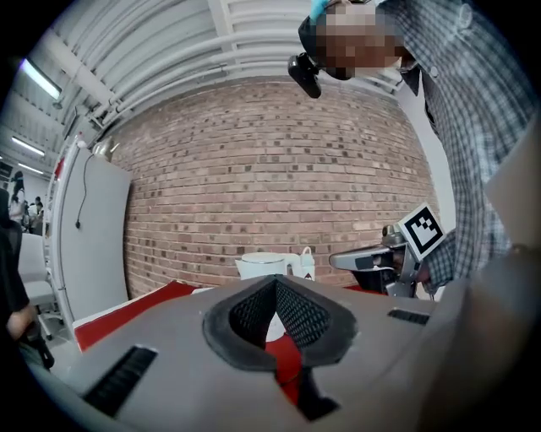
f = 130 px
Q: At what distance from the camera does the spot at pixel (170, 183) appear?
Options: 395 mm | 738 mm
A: 738 mm
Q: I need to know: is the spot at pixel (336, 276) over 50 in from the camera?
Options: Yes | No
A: No
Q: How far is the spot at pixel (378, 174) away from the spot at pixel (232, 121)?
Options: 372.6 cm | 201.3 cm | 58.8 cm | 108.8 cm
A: 108.8 cm
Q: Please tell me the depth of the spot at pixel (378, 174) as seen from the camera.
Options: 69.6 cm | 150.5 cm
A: 69.6 cm
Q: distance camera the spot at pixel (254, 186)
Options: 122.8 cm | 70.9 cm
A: 70.9 cm
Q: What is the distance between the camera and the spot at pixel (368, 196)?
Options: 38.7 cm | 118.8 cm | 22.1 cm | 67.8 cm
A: 67.8 cm
